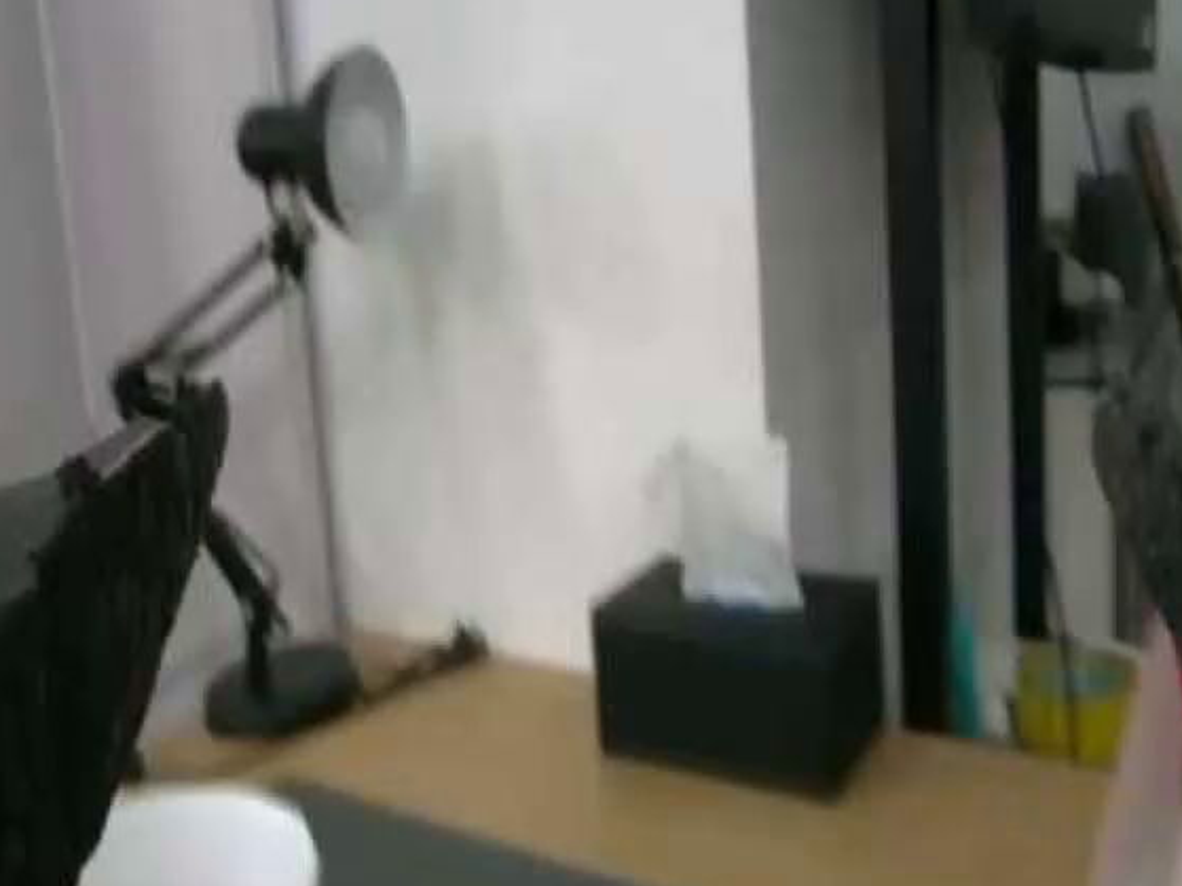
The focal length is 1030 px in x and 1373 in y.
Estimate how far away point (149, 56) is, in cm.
117.0
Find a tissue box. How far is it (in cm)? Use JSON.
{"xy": [747, 694], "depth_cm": 75.7}
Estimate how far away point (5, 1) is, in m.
1.15
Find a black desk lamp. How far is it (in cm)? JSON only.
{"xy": [330, 155], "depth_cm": 81.9}
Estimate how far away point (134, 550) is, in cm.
10.1
